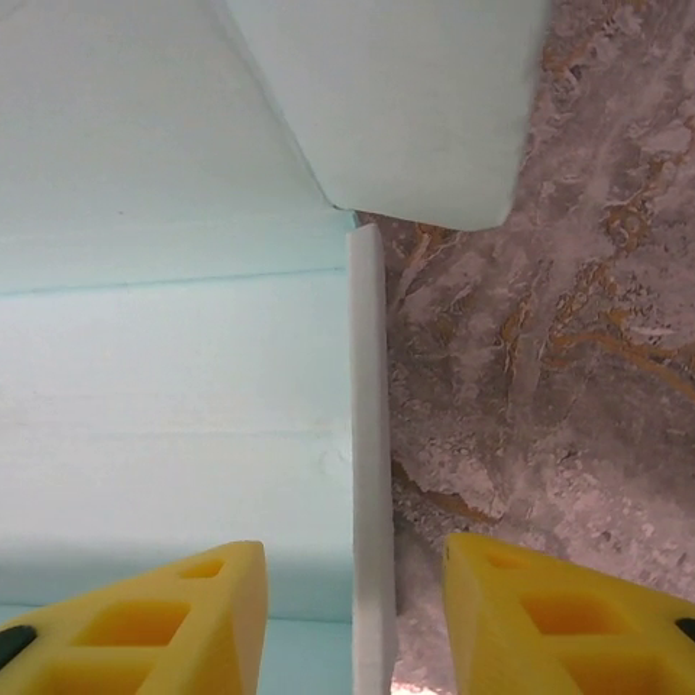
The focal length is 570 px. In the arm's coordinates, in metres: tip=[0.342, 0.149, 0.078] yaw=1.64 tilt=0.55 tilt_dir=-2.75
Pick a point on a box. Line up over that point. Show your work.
Box: at (131, 364)
Going straight down, the gripper lands at: (398, 493)
Error right in the picture: about -0.081 m
Error up in the picture: about 0.039 m
Picture right, in the arm's axes = (cos(yaw), sin(yaw)) = (cos(1.64), sin(1.64)) = (-0.069, 0.998)
Picture up, in the arm's axes = (-sin(yaw), cos(yaw)) = (-0.998, -0.069)
Move = error right * picture right + error up * picture up = -0.081 * (-0.069, 0.998) + 0.039 * (-0.998, -0.069) = (-0.033, -0.084) m
Goal = tip + move = (0.342, 0.149) + (-0.033, -0.084) = (0.309, 0.065) m
Length of the move = sqrt((-0.033)^2 + (-0.084)^2) = 0.090 m
Lined up before the move (within 0.02 m)? 0.090 >= 0.02, so no
